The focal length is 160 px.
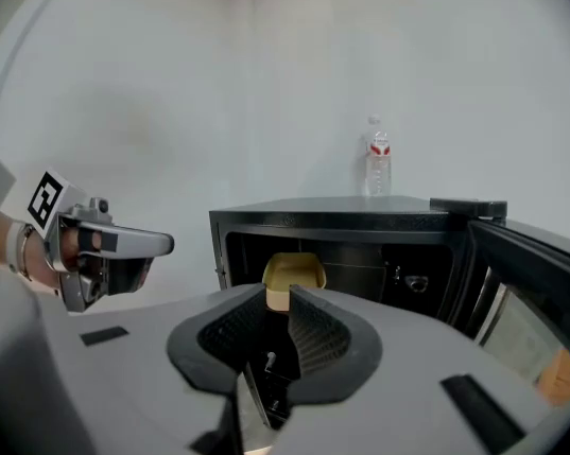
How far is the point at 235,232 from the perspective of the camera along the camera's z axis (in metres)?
0.271

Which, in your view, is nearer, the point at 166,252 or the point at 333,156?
the point at 166,252

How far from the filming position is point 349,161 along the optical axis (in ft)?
1.546

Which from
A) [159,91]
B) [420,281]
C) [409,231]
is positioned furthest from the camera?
[159,91]

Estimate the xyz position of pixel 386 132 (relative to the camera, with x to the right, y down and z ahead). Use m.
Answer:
(0.310, -0.279, 0.385)

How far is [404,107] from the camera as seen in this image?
332 mm

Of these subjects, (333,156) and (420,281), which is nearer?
(420,281)

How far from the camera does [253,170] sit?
2.154ft

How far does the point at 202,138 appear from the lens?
553mm

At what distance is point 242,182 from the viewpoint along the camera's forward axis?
700 mm

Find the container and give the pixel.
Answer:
(295, 270)

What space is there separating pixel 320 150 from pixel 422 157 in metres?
0.327

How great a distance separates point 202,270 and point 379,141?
0.777 m

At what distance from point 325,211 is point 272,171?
1.608ft

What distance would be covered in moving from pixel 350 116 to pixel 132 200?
29.88 inches

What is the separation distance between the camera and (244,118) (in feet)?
1.999

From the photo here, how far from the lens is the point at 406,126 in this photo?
13.80 inches

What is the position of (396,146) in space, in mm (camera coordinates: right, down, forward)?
(334, -231, 384)

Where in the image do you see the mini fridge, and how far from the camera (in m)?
(353, 213), 0.170 m
